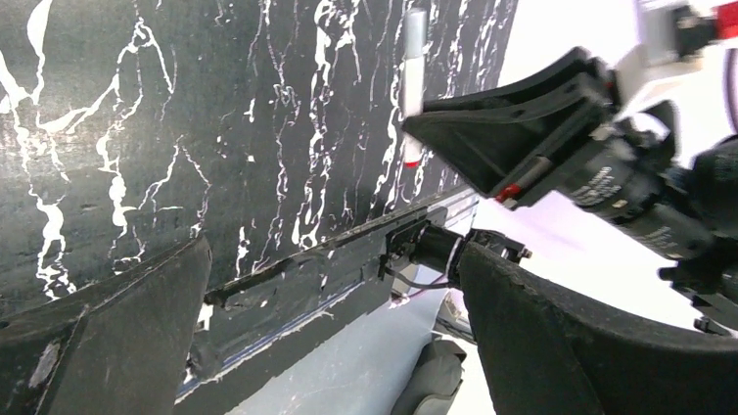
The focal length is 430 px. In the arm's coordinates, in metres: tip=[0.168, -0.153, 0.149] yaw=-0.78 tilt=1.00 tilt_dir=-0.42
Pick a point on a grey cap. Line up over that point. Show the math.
Grey cap: at (415, 23)
Where the gripper would land: (114, 139)
Gap right in the picture ≈ 0.164 m
Gap up in the picture ≈ 0.037 m
Picture right, in the arm's axes = (cos(yaw), sin(yaw)) = (cos(-0.78), sin(-0.78)) = (0.711, -0.703)
Picture up, in the arm's axes = (-sin(yaw), cos(yaw)) = (0.703, 0.711)
Move = gap right × picture right + gap up × picture up = 0.164 × (0.711, -0.703) + 0.037 × (0.703, 0.711) = (0.143, -0.089) m
Goal = tip + move = (0.168, -0.153) + (0.143, -0.089) = (0.311, -0.242) m
Distance to move = √(0.143² + (-0.089)²) = 0.168 m
Lined up before the move (within 0.02 m)? 0.168 ≥ 0.02, so no
